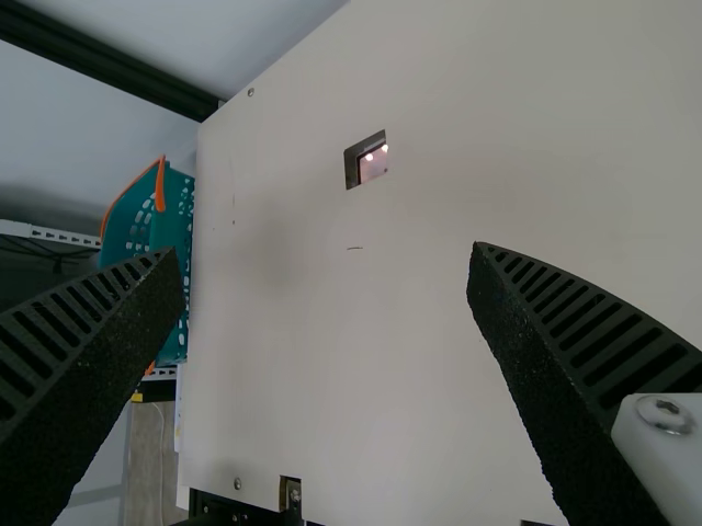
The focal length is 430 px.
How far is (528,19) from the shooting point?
14.39 inches

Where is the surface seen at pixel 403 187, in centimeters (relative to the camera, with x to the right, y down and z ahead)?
(5.1, -7.5, 43.4)

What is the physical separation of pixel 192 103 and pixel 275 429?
1.836ft

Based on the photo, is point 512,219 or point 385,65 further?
point 385,65

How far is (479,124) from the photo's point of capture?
0.384m

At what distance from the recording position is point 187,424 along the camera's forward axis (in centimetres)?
66.9

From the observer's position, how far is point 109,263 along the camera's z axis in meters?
0.859

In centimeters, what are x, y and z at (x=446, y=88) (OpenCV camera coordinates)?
(9.2, -16.8, 41.4)

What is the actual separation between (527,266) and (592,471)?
1.83 inches

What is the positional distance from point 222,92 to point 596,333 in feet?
2.677

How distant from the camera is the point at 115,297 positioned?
0.302 ft

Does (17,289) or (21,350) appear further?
(17,289)

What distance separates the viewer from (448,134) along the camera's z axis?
40.7 centimetres

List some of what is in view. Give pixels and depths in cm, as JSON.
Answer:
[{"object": "basket", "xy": [169, 230], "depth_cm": 71.6}]

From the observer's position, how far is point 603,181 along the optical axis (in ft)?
1.011

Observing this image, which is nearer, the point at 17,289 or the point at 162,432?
the point at 17,289

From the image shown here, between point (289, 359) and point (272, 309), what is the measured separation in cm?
7.2

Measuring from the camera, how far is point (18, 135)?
34.56 inches
